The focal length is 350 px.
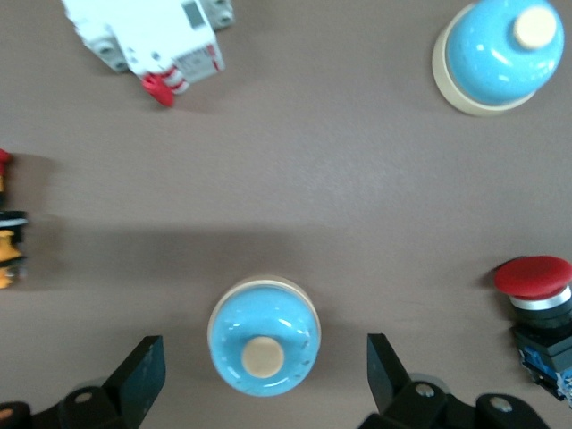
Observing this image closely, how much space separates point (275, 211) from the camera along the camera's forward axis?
0.672ft

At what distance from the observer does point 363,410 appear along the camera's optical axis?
209 millimetres

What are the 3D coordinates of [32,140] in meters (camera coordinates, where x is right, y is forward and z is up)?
(-0.148, 0.198, 0.043)

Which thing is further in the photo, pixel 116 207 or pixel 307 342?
pixel 116 207

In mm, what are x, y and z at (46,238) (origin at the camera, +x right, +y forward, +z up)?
(-141, 199, -13)

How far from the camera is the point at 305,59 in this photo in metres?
0.204

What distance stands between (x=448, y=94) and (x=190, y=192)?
162 millimetres

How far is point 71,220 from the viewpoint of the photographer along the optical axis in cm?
20.0

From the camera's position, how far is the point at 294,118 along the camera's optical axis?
20.4 centimetres

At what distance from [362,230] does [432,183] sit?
2.00 inches

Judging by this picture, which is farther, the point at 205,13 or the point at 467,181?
the point at 467,181

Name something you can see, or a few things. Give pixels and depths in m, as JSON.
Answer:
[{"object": "red push button", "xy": [535, 304], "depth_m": 0.182}, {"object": "blue bell", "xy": [263, 334], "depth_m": 0.171}]

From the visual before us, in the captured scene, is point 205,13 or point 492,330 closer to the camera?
point 205,13

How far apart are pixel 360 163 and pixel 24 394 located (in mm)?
239

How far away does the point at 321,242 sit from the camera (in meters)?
0.206

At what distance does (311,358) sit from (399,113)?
0.487ft

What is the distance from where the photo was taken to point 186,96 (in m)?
0.202

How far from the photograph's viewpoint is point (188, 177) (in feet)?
0.664
